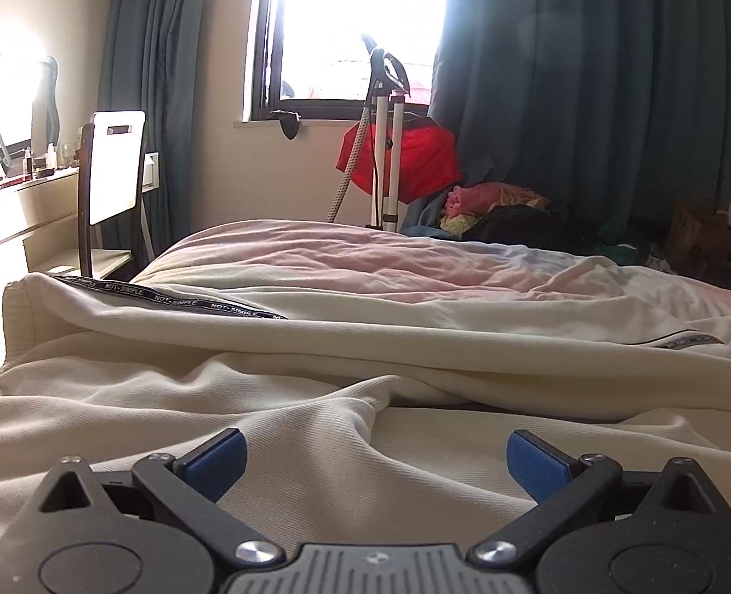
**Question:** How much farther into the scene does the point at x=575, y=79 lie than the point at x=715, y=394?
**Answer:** Around 3.8 feet.

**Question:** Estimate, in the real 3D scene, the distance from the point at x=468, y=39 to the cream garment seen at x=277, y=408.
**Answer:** Around 5.6 feet.

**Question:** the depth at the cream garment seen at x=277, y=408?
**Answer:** Around 0.8 feet.

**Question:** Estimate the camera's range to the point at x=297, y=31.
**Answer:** Around 5.4 feet.

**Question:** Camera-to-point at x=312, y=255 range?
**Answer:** Around 1.9 feet.

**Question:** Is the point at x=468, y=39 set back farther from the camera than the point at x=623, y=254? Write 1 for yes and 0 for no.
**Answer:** 1

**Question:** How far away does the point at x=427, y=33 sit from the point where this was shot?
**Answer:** Around 5.2 feet.

